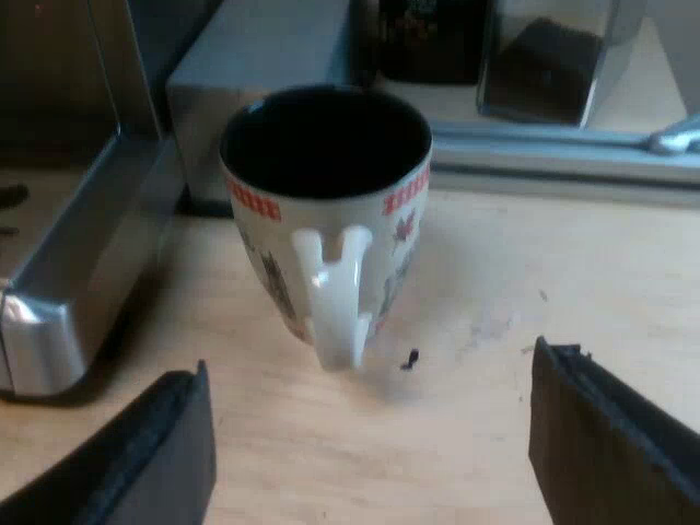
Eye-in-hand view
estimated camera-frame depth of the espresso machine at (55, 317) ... 10.2 inches
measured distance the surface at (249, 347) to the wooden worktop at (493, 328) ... 4.5 inches
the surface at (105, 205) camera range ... 11.9 inches
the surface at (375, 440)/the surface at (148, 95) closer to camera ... the surface at (375, 440)
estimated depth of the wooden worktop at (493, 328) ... 12.4 inches
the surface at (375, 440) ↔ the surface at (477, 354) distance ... 2.6 inches
